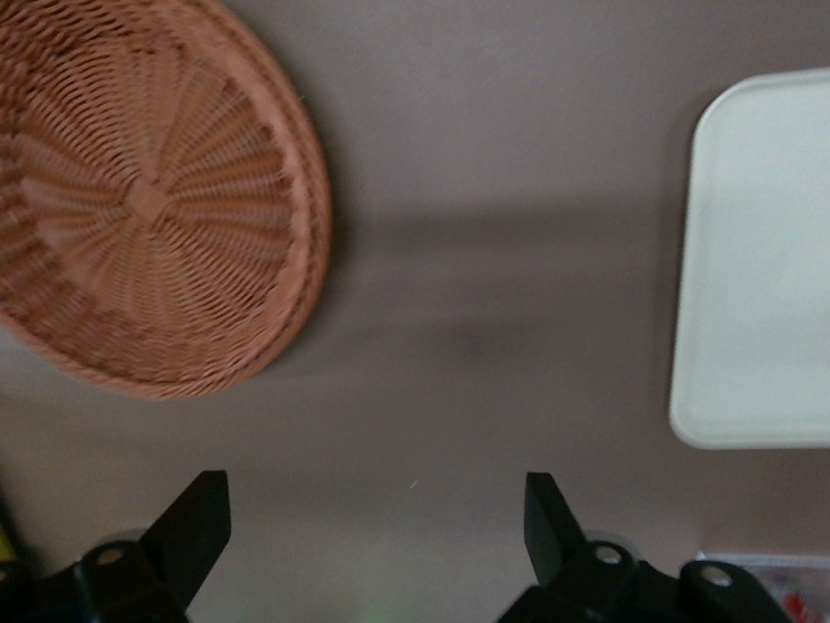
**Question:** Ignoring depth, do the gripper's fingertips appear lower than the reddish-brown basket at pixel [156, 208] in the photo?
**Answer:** Yes.

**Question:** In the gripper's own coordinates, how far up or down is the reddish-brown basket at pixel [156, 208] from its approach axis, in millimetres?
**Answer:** Move the gripper 98 mm up.

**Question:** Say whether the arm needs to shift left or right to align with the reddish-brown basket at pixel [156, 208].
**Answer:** Hmm, left.

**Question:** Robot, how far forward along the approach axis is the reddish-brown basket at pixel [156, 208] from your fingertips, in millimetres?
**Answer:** 241 mm.

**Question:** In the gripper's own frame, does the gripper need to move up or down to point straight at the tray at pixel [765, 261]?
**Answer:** The gripper should go up.

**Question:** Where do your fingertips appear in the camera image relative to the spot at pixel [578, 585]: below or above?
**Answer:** In the camera image, the fingertips are above the spot at pixel [578, 585].

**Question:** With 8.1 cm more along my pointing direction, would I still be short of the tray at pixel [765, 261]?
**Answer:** Yes.

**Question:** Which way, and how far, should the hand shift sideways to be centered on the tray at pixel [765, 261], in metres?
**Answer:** Looks like 0.257 m to the right.

